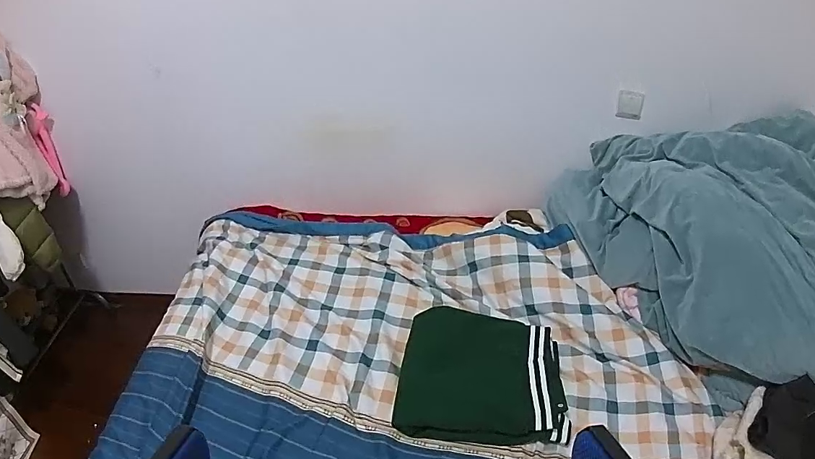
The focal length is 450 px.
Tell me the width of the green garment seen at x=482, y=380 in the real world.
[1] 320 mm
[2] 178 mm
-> [1] 320 mm
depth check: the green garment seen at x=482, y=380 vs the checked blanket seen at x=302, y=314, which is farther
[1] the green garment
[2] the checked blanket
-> [2] the checked blanket
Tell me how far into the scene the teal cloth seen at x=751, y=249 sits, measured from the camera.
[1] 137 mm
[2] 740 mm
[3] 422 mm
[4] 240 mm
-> [2] 740 mm
